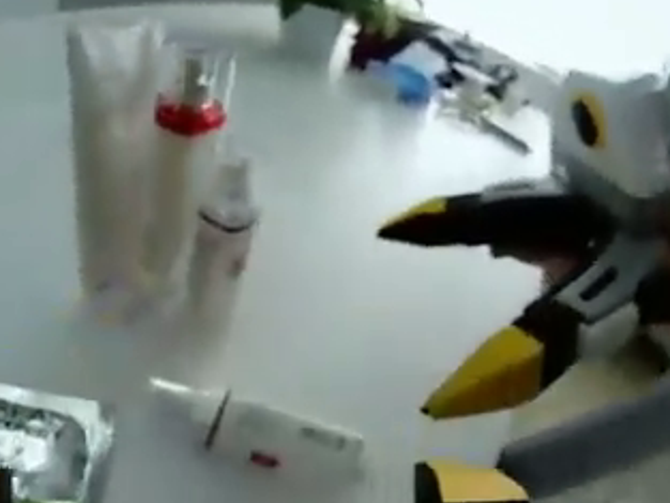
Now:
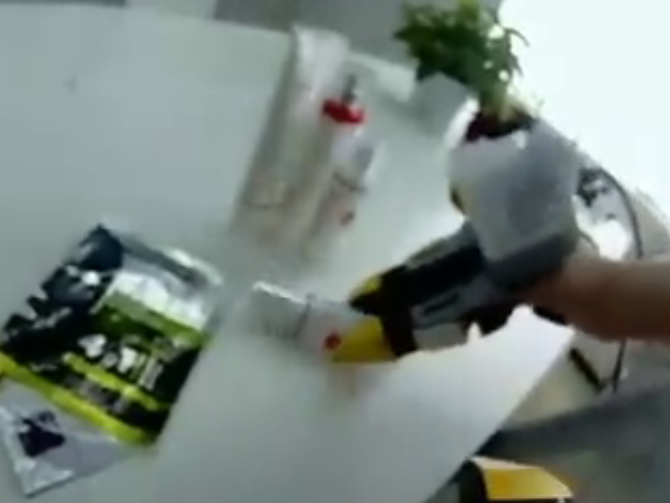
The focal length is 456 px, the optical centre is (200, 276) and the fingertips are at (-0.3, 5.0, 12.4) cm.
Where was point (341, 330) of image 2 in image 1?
[265, 448]
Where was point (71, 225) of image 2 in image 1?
out of view
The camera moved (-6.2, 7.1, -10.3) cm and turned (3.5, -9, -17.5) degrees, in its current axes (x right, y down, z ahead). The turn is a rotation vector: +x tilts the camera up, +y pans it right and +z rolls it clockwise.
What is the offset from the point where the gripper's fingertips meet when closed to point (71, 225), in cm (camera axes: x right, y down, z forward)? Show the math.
Match in image 1: out of view, so can't triangulate
Estimated depth: about 34.7 cm
Right of the camera: about -10.1 cm
Down from the camera: about -4.0 cm
From the fingertips = (right, down, depth) - fingertips = (-10.1, -4.0, 34.7) - (-0.3, 5.0, 12.4) = (-9.8, -9.0, 22.3) cm
Would closing now pinch that exact spot? no
